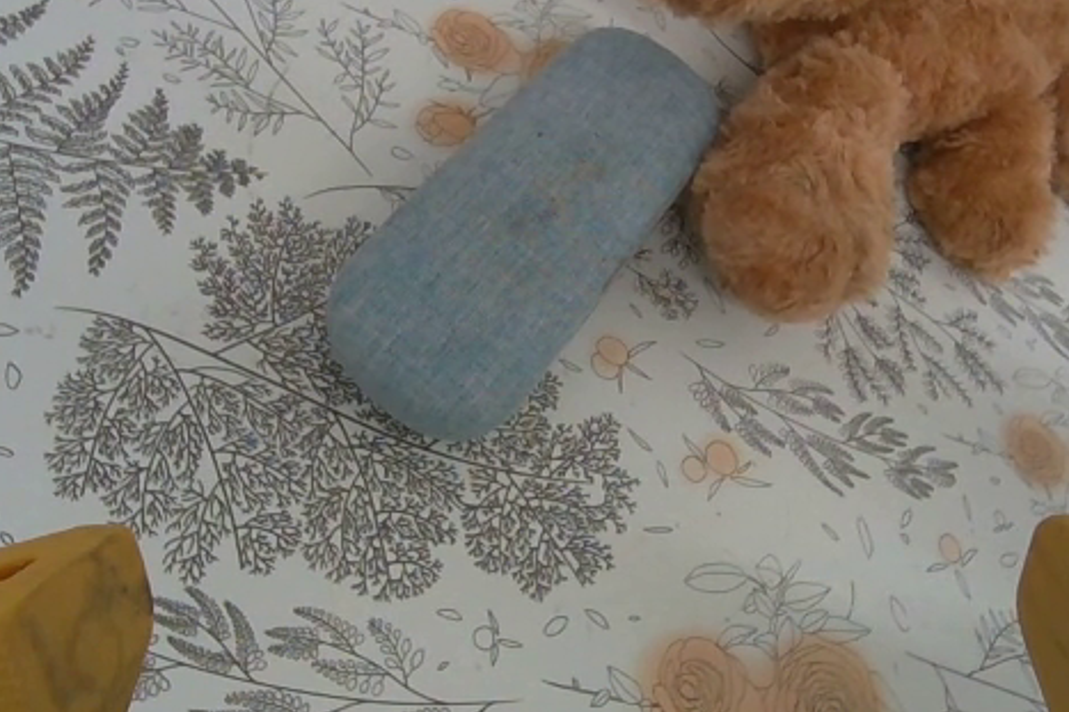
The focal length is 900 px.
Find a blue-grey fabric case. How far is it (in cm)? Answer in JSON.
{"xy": [518, 230], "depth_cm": 25.2}
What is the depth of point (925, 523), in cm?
30.5
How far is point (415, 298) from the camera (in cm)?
23.4
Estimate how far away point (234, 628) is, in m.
0.212
